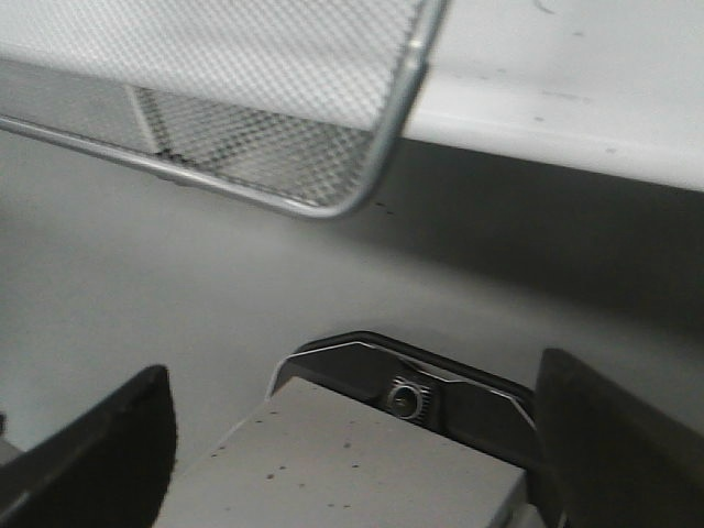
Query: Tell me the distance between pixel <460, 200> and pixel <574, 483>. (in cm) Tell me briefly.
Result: Close to 92.8 centimetres.
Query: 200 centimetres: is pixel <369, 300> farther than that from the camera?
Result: No
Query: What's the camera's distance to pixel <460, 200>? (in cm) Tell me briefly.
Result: Maybe 100.3 centimetres.
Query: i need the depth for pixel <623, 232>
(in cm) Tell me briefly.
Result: Roughly 87.7 centimetres from the viewpoint.
